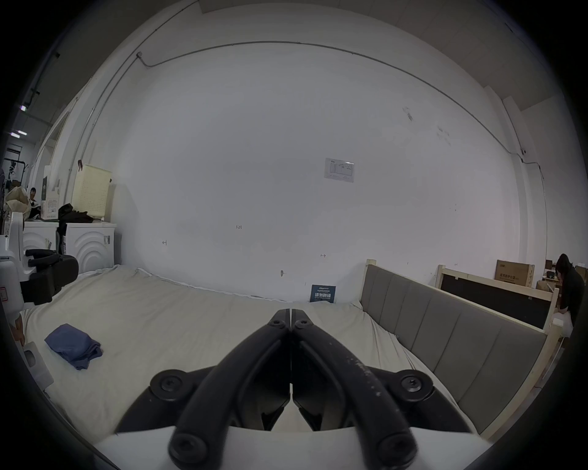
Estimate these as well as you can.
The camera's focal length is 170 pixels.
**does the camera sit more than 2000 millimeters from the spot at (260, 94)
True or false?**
False.

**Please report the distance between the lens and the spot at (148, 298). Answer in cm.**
69.2 centimeters.

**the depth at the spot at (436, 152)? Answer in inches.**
48.6 inches.

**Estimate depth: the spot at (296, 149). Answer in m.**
1.193 meters.

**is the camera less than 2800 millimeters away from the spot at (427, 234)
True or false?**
True.

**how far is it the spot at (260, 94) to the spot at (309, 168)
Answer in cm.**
84.4 centimeters.

